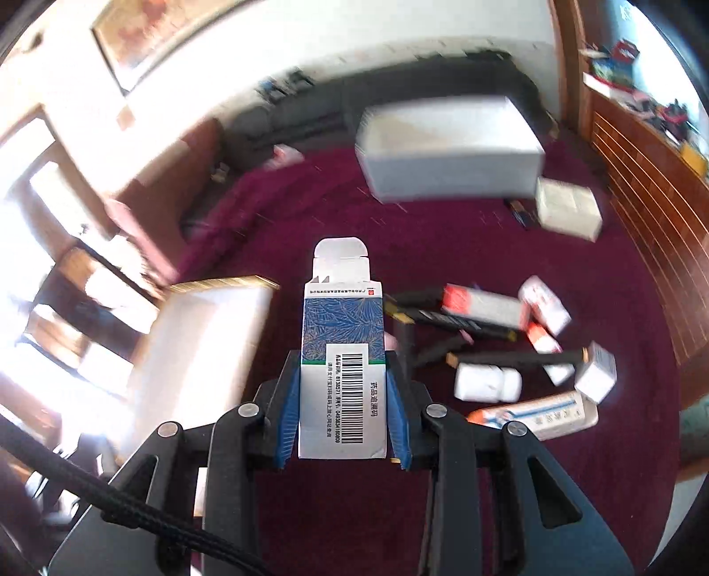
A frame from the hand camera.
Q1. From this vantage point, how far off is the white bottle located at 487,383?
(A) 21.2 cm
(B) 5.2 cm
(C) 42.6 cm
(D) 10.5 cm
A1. (A) 21.2 cm

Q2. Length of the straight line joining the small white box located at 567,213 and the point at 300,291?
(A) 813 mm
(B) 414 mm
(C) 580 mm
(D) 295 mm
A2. (B) 414 mm

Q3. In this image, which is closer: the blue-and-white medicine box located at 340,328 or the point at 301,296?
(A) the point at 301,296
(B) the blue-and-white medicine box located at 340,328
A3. (B) the blue-and-white medicine box located at 340,328

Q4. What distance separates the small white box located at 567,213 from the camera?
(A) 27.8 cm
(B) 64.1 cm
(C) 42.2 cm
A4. (A) 27.8 cm

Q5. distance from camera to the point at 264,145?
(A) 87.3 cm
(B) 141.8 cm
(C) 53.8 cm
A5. (B) 141.8 cm

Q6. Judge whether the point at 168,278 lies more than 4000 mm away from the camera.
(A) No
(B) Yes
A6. (A) No

